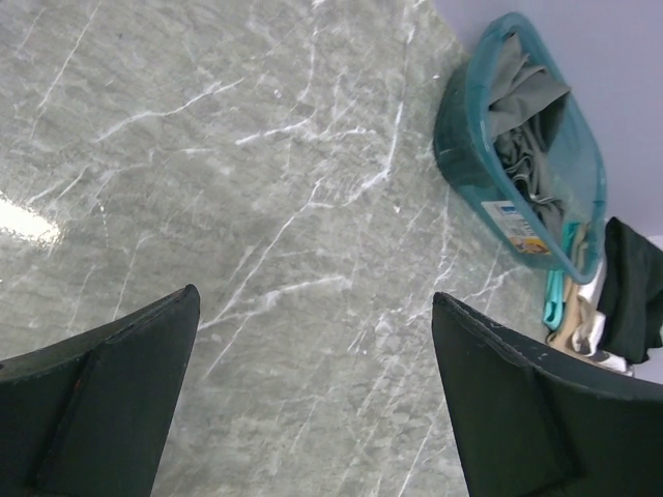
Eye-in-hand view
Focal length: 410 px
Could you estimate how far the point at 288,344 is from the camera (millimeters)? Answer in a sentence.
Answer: The distance between the lens and the point at 288,344 is 347 millimetres.
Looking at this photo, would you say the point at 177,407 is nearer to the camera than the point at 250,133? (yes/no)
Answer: Yes
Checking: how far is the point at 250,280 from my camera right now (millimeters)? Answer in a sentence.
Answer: Seen from the camera, the point at 250,280 lies at a depth of 328 millimetres.
